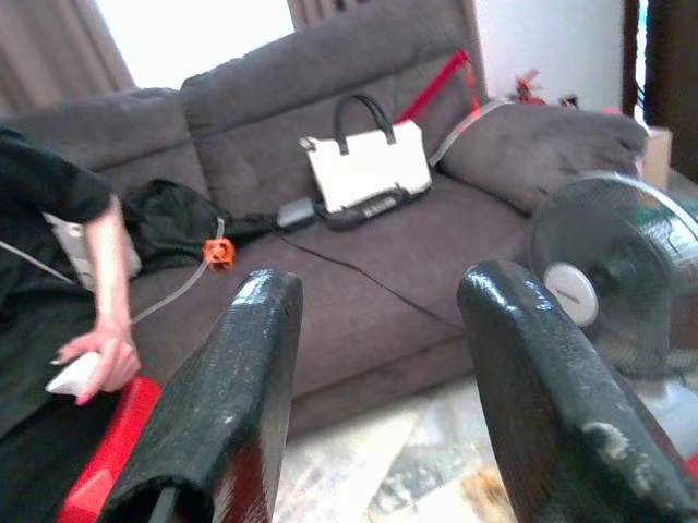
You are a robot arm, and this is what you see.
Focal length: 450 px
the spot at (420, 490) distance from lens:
91.1 centimeters
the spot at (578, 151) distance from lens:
85.8 centimeters
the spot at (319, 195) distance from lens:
121.2 centimeters
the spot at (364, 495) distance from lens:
93.5 centimeters
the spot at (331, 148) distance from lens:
112.4 centimeters
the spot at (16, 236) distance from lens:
64.1 centimeters
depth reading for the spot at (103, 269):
73.4 centimeters
